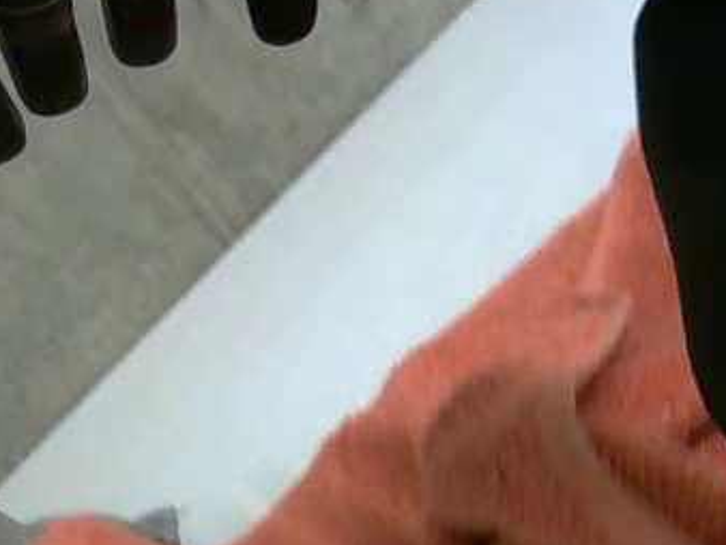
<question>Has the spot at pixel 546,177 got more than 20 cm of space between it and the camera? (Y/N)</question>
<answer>Y</answer>
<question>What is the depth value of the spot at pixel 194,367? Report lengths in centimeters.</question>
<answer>55.1 cm</answer>
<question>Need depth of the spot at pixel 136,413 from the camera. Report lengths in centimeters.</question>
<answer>54.8 cm</answer>
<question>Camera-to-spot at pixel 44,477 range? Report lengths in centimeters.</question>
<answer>55.2 cm</answer>
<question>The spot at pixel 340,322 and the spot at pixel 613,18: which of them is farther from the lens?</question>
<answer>The spot at pixel 613,18</answer>
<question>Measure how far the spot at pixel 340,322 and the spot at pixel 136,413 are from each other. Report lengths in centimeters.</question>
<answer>16.0 cm</answer>
